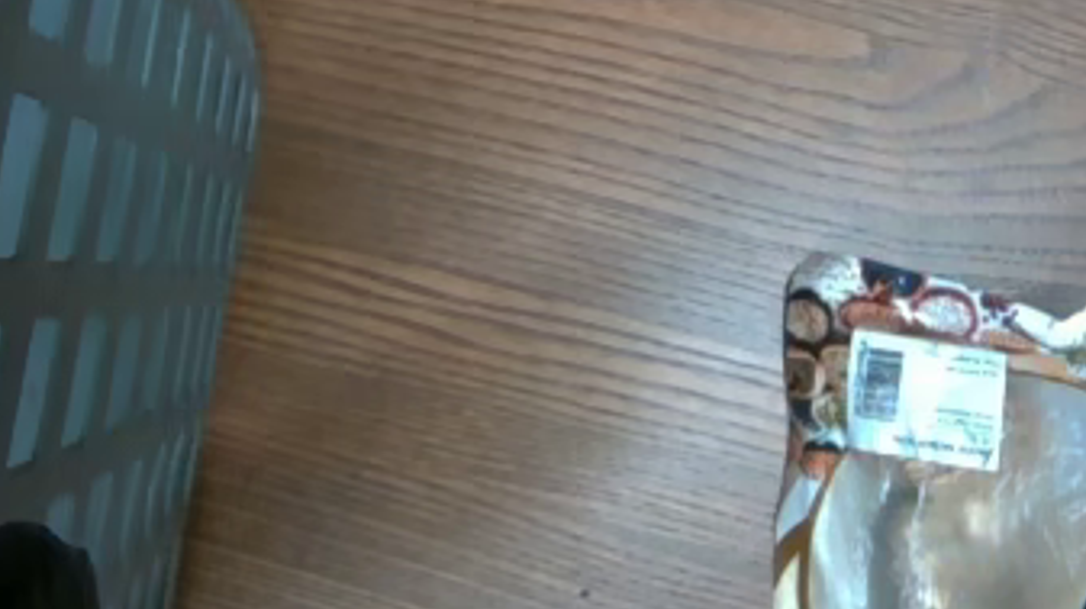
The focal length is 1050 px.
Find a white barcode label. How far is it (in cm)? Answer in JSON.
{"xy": [923, 381], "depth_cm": 34.0}
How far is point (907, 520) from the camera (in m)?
0.345
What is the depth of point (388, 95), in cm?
38.0
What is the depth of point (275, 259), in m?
0.374
